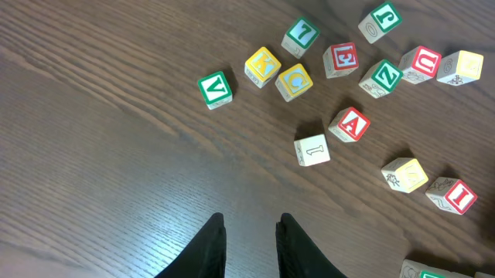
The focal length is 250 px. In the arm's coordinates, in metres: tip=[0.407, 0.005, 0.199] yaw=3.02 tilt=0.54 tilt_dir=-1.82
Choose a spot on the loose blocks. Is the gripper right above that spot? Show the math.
Loose blocks: at (341, 61)
Going straight down, the gripper lands at: (234, 181)
Gap right in the picture: about 0.119 m
Gap up in the picture: about 0.139 m
Picture right, in the arm's axes = (cos(yaw), sin(yaw)) = (cos(3.02), sin(3.02)) = (-0.993, 0.121)
Picture up, in the arm's axes = (-sin(yaw), cos(yaw)) = (-0.121, -0.993)
Move = gap right * picture right + gap up * picture up = 0.119 * (-0.993, 0.121) + 0.139 * (-0.121, -0.993) = (-0.135, -0.124) m
Goal = tip + move = (0.407, 0.005) + (-0.135, -0.124) = (0.272, -0.119) m
Distance to move = sqrt((-0.135)^2 + (-0.124)^2) = 0.183 m
Lined up (within 0.02 m)? 0.183 >= 0.02, so no
